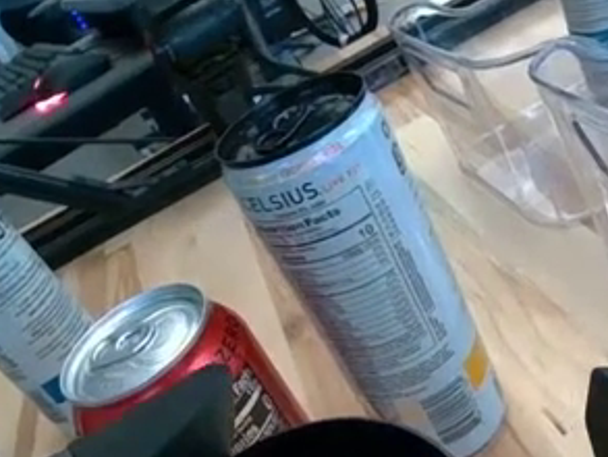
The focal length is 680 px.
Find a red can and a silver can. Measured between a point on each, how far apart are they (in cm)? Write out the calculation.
Red can: pixel (169, 333), depth ≈ 21.6 cm
Silver can: pixel (318, 177), depth ≈ 20.4 cm
Offset in the image plane ≈ 6.8 cm
Depth offset = 21.6 − 20.4 = 1.2 cm
Straight-line distance = √(offset in the image plane² + depth offset²) = √(6.8² + 1.2²) = 6.9 cm
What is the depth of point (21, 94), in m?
1.070
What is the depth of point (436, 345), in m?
0.249
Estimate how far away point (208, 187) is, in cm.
66.5
